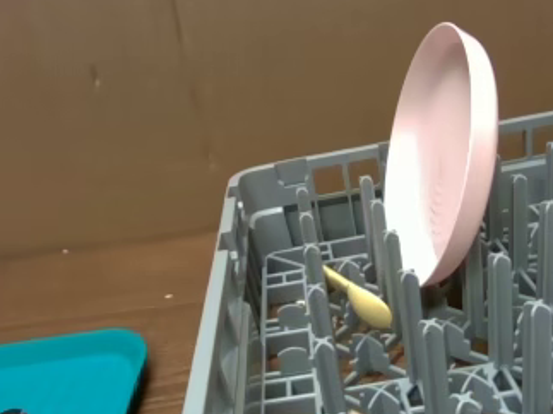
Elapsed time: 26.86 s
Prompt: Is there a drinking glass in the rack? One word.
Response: No

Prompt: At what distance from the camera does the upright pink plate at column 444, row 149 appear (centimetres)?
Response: 41.2

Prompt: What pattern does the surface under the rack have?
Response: Brown wood grain

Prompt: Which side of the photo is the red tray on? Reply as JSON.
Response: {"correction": "the tray is teal, not red", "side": "left"}

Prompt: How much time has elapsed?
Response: 26.86 s

